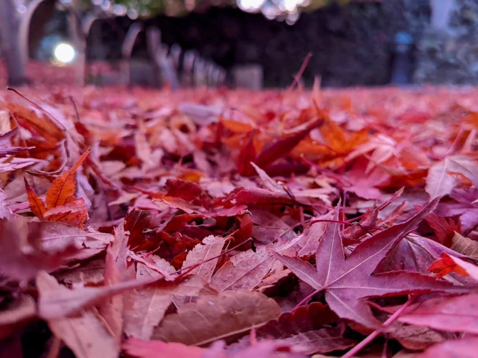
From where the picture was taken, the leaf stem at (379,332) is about 0.170 metres away.
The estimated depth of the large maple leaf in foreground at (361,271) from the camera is 0.194 metres.
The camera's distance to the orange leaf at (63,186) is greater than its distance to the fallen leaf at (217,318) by 0.045 metres.
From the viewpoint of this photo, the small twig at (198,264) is 0.191 metres away.
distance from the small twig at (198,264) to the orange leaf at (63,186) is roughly 0.075 metres
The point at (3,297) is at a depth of 0.166 metres.
